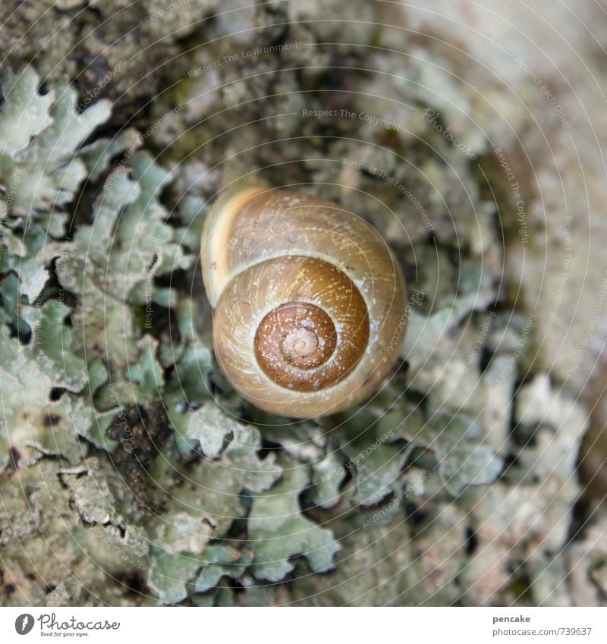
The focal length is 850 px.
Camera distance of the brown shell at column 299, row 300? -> About 6.8 centimeters.
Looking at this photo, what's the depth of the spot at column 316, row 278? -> About 6.8 centimeters.
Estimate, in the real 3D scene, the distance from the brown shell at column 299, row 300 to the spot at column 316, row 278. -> About 0.2 centimeters.
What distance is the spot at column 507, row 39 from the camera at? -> About 7.4 centimeters.
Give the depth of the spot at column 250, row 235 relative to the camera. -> About 7.1 centimeters.
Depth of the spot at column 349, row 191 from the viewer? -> About 7.6 centimeters.
